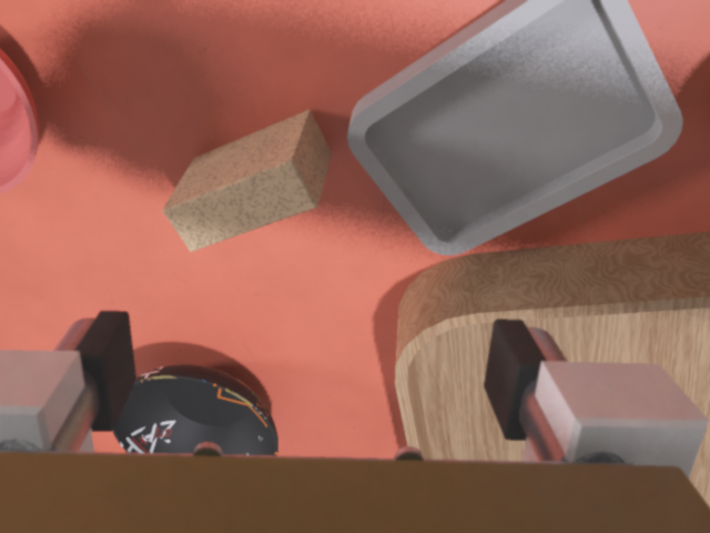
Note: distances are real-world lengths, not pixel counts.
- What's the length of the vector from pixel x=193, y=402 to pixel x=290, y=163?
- 224 millimeters.
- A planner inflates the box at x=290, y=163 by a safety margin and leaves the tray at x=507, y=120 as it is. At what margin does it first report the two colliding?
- 13 millimeters.
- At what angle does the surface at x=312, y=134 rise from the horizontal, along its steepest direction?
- 90°.
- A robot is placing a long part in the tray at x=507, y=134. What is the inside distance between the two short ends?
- 103 millimeters.
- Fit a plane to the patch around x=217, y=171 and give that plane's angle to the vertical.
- 0°.
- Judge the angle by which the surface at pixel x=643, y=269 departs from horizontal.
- 90°.
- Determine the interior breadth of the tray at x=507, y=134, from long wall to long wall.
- 71 millimeters.
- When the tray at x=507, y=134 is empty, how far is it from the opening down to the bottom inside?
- 9 millimeters.
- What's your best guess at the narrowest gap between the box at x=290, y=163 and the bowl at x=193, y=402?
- 101 millimeters.
